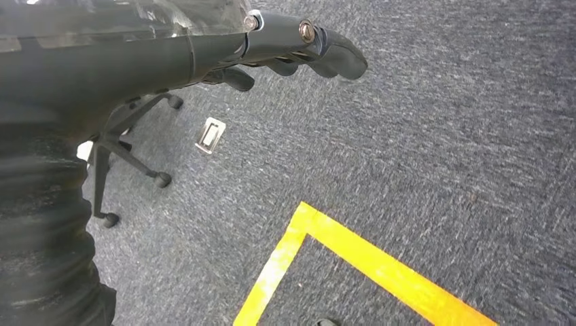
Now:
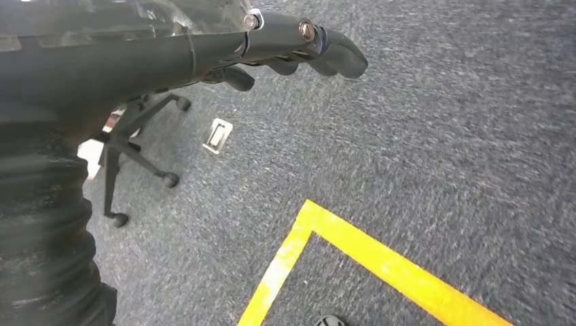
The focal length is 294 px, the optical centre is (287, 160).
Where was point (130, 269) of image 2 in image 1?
[120, 271]
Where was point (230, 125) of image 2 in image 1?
[223, 124]
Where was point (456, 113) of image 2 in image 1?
[451, 116]
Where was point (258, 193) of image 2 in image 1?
[252, 195]
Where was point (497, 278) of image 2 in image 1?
[491, 282]
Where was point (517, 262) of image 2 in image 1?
[510, 267]
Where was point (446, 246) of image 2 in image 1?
[441, 251]
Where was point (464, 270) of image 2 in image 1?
[458, 275]
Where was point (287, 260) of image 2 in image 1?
[281, 263]
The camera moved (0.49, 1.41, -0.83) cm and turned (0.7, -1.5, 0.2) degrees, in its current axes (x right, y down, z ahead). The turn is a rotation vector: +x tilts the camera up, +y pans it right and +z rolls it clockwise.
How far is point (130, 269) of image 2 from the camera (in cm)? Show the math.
Same point in image 1: (120, 271)
Lens distortion: small
Without the rotation = (120, 271) rotated by (-0.7, 1.5, -0.2) degrees = (130, 274)
Shift in y = 274 - 269 = 5 px, too small to triangulate
Depth ≈ 122.6 cm
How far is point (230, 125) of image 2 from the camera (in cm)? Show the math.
Same point in image 1: (223, 124)
Lens distortion: small
Without the rotation = (223, 124) rotated by (-0.7, 1.5, -0.2) degrees = (231, 128)
Shift in y = 128 - 125 = 3 px, too small to triangulate
Depth ≈ 110.9 cm
